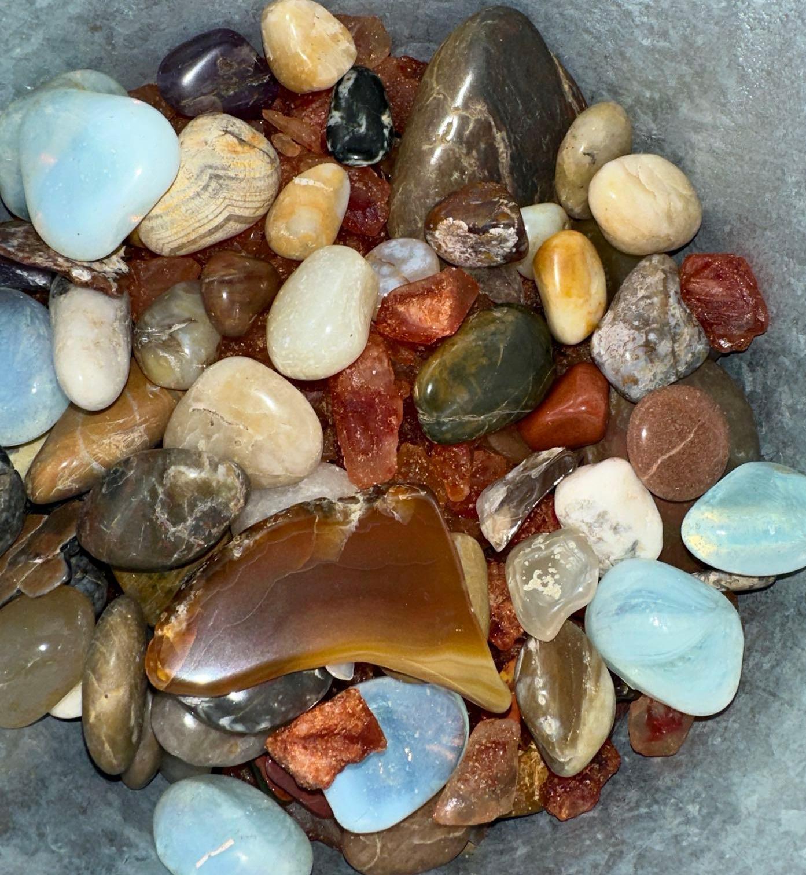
<question>Looking at the red rough stone seen at (368, 416), how wide is it in cm?</question>
<answer>1.3 centimeters</answer>
<question>What's the actual width across the tan oval pebble seen at (114, 687) in cm?</question>
<answer>1.1 centimeters</answer>
<question>How wide must the gripper open to fit around the bluish white tumbled stone seen at (92, 169) in cm?</question>
<answer>2.7 centimeters</answer>
<question>Grasp planning: width of the beige rounded rock seen at (248, 423) in cm?</question>
<answer>2.7 centimeters</answer>
<question>Give an estimate of the overall length of the tan oval pebble seen at (114, 687). Give it in cm.</question>
<answer>3.1 centimeters</answer>
<question>Depth of the beige rounded rock seen at (248, 423) from the viewer in cm?</question>
<answer>25.6 centimeters</answer>
